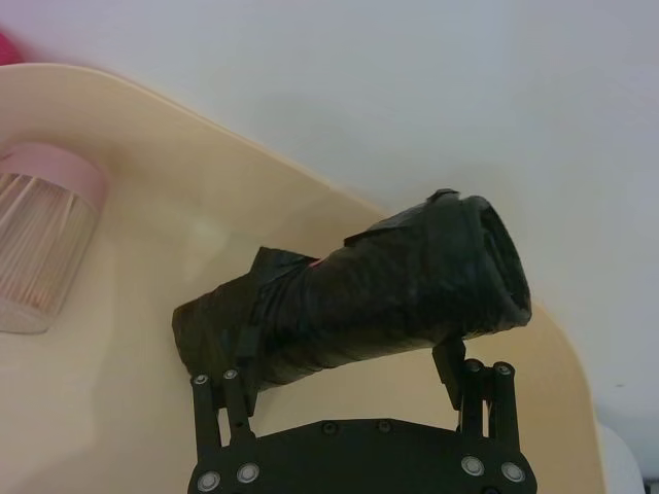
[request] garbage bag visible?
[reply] yes
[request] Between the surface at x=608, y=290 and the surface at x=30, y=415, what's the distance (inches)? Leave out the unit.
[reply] 11.6
